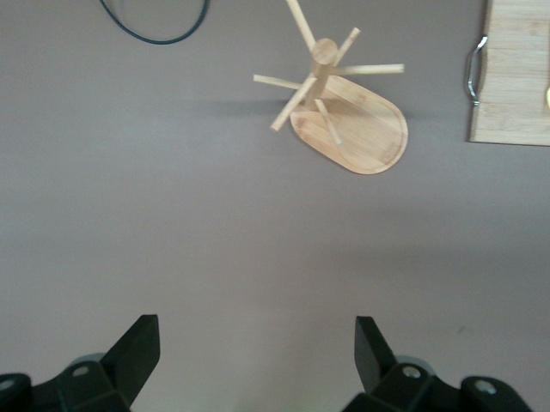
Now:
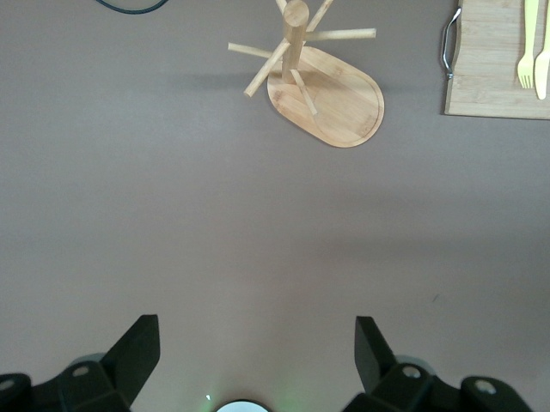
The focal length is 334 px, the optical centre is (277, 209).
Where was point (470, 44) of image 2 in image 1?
[497, 71]
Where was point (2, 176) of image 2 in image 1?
[31, 198]
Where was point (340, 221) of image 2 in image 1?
[362, 248]
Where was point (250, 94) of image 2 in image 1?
[276, 129]
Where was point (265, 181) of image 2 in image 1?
[286, 207]
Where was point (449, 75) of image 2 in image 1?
[475, 103]
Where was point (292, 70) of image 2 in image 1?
[316, 100]
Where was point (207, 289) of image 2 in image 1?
[225, 314]
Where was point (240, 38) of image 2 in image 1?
[265, 67]
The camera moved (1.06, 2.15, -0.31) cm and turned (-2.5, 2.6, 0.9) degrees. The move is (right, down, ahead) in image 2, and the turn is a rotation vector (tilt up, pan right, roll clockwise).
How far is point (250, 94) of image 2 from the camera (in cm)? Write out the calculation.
In image 1: (276, 129)
Lens distortion: small
Without the rotation = (276, 129) rotated by (2.5, -2.6, -0.9) degrees = (259, 113)
Shift in y = 113 - 94 = 19 px
Pixels from centre = 113 - 209 = -96 px
Depth = (focal length * move down - pixels from centre * move ahead) / shift = (334 * 2.15 - (-96) * (-0.31)) / 19 = (718.1 - 29.76) / 19 = 688.34 / 19 = 36.2 cm
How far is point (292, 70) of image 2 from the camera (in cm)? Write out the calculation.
In image 1: (316, 100)
Lens distortion: small
Without the rotation = (316, 100) rotated by (2.5, -2.6, -0.9) degrees = (299, 84)
Shift in y = 84 - 70 = 14 px
Pixels from centre = 84 - 209 = -125 px
Depth = (focal length * move down - pixels from centre * move ahead) / shift = (334 * 2.15 - (-125) * (-0.31)) / 14 = (718.1 - 38.75) / 14 = 679.35 / 14 = 48.5 cm
